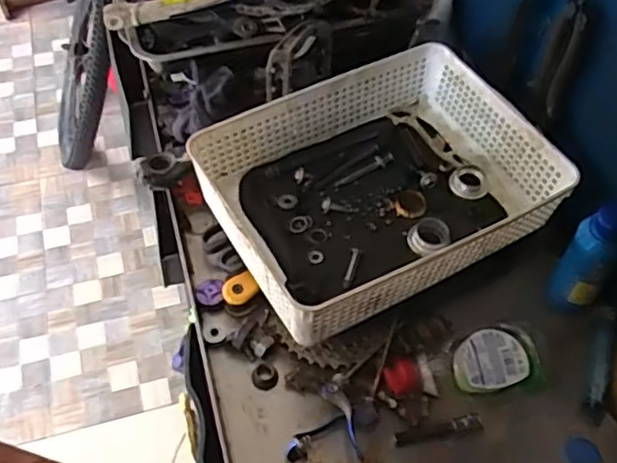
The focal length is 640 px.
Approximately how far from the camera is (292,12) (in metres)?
0.778

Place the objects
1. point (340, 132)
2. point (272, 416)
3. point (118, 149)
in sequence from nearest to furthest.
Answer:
1. point (272, 416)
2. point (340, 132)
3. point (118, 149)

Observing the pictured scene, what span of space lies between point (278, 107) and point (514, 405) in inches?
15.35

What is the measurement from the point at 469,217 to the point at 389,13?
0.986ft

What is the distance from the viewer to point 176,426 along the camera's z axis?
1.459 m

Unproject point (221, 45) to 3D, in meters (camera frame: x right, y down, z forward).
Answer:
(-0.105, -0.226, 0.773)

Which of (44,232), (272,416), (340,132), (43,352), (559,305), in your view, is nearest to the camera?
(272,416)

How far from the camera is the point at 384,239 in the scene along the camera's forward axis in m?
0.666

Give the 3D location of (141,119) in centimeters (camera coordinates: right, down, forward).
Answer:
(-27.2, -18.2, 103.8)

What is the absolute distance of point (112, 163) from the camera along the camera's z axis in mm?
1924

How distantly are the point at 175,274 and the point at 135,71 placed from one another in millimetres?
568

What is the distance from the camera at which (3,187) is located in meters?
1.829

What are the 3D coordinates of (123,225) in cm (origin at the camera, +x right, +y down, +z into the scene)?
(-51.6, -1.7, 178.2)

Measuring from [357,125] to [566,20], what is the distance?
0.832 ft

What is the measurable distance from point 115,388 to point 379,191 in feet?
3.430

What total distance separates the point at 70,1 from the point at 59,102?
18.45 inches

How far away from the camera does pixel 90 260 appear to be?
1706 millimetres

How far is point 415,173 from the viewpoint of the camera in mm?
711

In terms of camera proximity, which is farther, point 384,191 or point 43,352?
point 43,352

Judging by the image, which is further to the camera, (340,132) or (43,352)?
(43,352)

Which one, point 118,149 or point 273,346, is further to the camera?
point 118,149

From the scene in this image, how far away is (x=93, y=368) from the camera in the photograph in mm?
1526

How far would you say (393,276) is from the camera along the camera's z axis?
1.852ft
